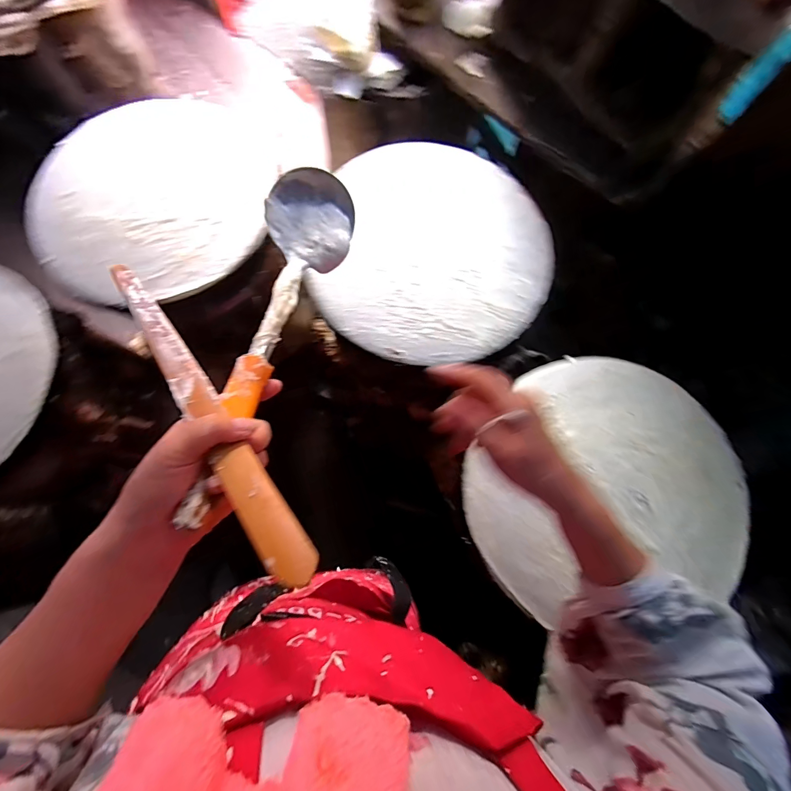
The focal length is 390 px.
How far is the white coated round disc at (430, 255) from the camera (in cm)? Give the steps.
Endpoints: (306, 273), (554, 273)
True size ≈ 37.1 cm
Size in the image = 554 - 306 = 248 px
Distance = focal length · true size / size in the image = 390 · 37.1 / 248 = 58.3 cm
